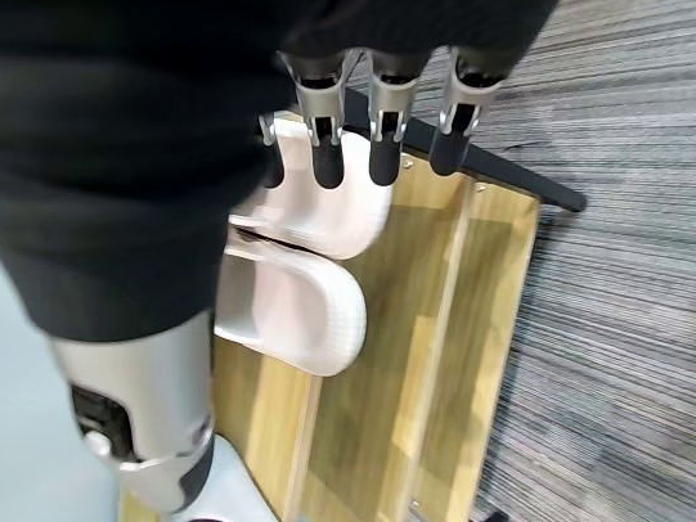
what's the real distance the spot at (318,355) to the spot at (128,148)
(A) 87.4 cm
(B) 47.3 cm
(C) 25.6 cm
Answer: C
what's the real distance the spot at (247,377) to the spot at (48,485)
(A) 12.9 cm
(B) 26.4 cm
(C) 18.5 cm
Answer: B
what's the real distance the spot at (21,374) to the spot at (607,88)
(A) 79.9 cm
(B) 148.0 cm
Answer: A
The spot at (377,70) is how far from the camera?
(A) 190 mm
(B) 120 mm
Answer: B
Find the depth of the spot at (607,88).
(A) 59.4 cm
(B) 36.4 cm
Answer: A
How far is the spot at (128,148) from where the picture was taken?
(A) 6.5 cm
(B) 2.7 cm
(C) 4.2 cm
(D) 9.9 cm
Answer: C
